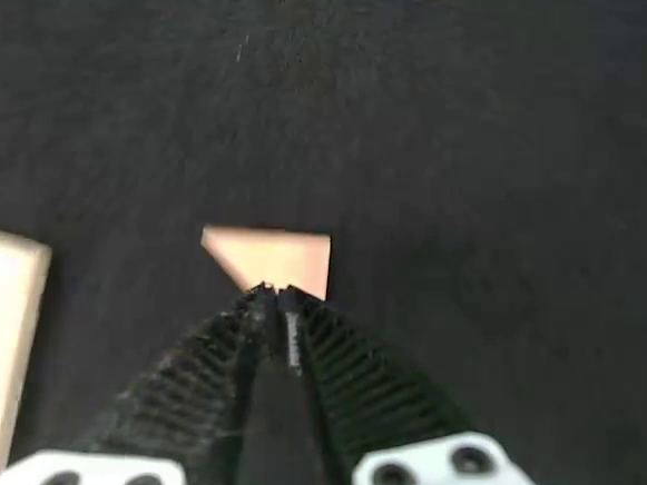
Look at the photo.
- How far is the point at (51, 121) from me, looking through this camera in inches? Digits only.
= 5.5
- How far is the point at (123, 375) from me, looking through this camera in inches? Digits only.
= 6.0
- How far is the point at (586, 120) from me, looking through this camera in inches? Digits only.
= 6.2
